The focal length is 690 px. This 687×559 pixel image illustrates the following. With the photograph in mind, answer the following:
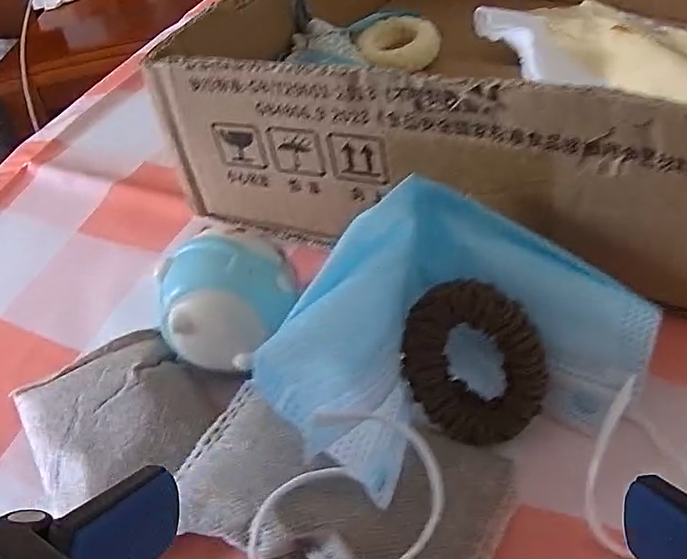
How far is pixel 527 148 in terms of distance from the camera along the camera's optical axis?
0.663ft

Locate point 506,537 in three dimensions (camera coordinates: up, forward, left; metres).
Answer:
(-0.070, 0.179, -0.044)

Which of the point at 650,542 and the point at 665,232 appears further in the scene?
the point at 665,232

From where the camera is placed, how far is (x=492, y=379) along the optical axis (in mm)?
197

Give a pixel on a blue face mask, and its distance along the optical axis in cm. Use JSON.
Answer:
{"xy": [366, 298], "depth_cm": 17.0}

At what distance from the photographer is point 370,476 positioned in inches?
6.65

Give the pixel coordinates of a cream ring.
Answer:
(398, 42)

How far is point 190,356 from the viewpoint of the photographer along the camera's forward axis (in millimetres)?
216

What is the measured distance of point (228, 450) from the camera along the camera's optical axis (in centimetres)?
19.0

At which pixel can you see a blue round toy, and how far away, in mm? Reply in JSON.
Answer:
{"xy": [218, 302], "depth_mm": 207}

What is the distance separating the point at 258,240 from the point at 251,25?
0.420 ft

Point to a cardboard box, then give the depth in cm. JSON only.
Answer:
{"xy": [522, 143], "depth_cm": 20.2}

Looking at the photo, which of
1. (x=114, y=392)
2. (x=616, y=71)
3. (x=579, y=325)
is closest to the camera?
(x=579, y=325)

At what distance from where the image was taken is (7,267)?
0.301 meters

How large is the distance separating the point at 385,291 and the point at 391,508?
0.184ft

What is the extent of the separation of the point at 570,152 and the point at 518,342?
0.059 m

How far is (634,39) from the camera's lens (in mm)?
303

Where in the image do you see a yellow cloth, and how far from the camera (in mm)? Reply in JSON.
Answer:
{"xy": [662, 59], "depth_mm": 283}

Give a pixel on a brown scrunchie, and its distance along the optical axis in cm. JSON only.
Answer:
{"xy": [475, 363], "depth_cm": 19.7}

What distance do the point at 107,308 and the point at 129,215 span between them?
0.192 ft

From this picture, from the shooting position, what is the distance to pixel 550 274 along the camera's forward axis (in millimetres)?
193

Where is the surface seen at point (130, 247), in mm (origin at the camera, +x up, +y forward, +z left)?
(15, 297, 94)

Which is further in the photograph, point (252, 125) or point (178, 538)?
point (252, 125)
